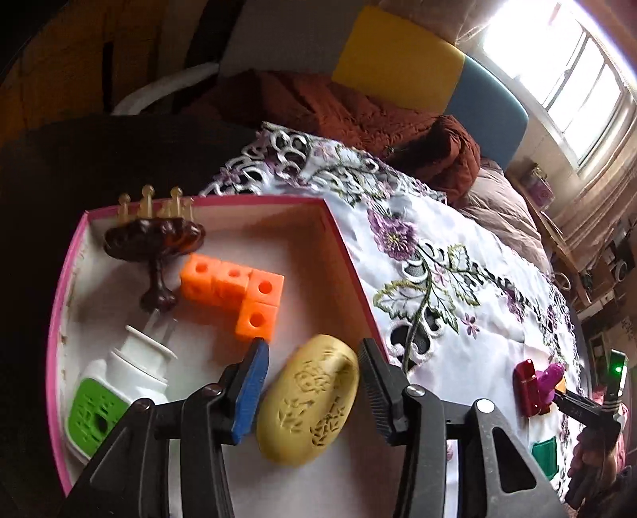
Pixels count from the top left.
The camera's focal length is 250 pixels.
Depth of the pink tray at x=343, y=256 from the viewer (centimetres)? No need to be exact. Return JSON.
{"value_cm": 16}
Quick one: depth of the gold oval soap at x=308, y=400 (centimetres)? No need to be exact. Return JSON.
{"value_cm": 8}
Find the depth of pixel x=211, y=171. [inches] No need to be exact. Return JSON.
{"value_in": 8}
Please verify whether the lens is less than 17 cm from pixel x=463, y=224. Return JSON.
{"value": false}
